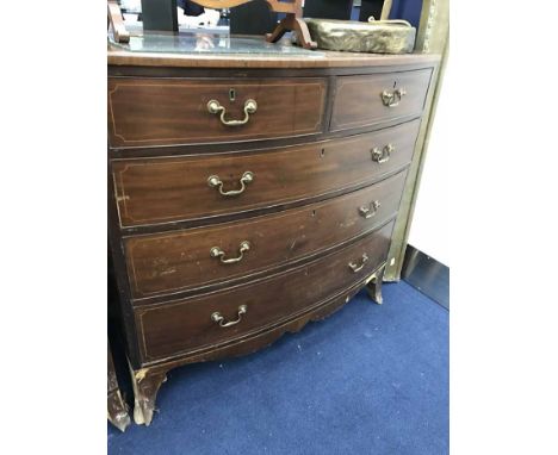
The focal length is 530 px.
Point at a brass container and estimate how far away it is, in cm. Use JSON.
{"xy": [363, 36], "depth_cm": 181.3}
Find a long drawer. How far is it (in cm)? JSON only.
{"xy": [253, 178], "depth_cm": 159.5}
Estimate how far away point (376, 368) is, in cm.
221.7
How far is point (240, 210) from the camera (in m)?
1.627
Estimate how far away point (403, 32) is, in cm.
185.1
